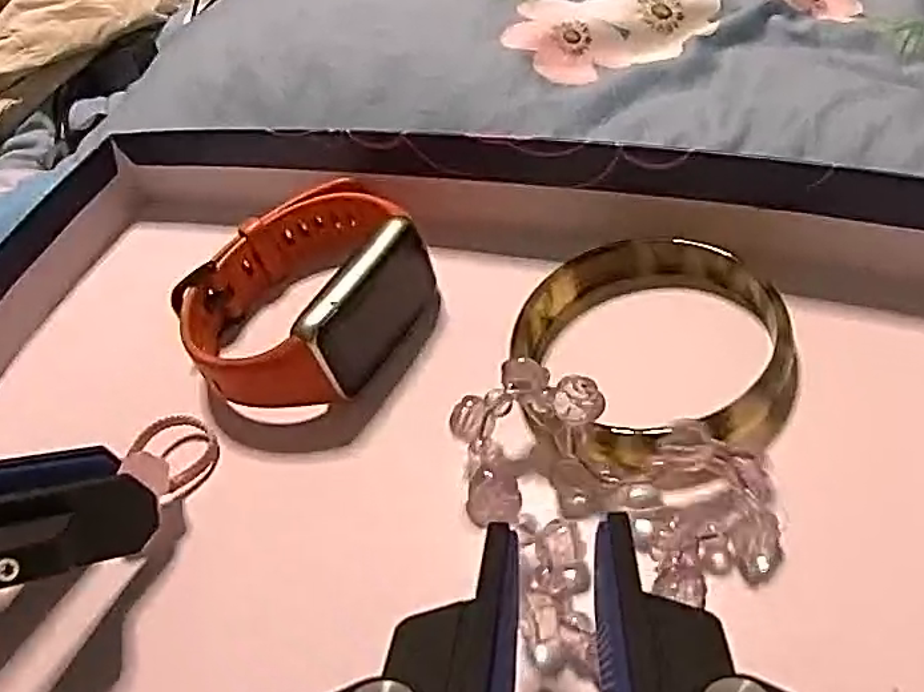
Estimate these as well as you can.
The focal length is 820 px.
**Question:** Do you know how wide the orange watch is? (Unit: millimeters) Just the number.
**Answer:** 62

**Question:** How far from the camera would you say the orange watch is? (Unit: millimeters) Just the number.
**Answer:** 188

